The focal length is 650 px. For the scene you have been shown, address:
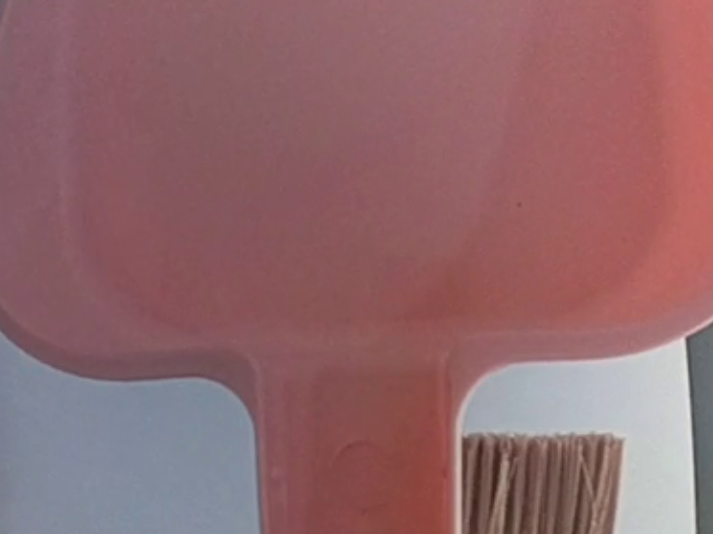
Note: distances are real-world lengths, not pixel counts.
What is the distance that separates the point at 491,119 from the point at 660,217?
1.42 inches

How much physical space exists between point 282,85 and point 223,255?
35 millimetres

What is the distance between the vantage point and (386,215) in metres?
0.116

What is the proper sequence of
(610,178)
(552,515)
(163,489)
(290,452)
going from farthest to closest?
(163,489)
(552,515)
(610,178)
(290,452)

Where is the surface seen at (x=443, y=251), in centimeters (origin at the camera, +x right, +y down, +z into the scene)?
(1.6, -0.3, 11.5)

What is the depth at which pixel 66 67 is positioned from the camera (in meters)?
0.124

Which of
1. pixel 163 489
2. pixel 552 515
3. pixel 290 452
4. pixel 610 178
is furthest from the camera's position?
pixel 163 489

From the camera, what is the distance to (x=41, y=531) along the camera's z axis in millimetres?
675

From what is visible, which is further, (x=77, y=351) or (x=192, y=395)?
(x=192, y=395)

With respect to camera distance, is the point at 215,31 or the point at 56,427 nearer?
the point at 215,31

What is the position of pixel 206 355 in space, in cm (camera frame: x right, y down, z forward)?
(-2.0, 1.1, 8.2)

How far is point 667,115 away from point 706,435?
2.586 m

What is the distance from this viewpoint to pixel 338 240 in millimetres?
117

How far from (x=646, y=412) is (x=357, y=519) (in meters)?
0.761

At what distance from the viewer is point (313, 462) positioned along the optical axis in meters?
0.080

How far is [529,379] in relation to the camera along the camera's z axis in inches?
29.25

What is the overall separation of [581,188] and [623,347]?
44 mm

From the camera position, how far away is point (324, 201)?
117mm

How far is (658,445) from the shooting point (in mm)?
723

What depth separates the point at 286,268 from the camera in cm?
11.7

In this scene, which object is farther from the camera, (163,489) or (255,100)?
(163,489)

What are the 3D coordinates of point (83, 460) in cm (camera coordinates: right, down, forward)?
(-32.5, 22.6, 69.7)
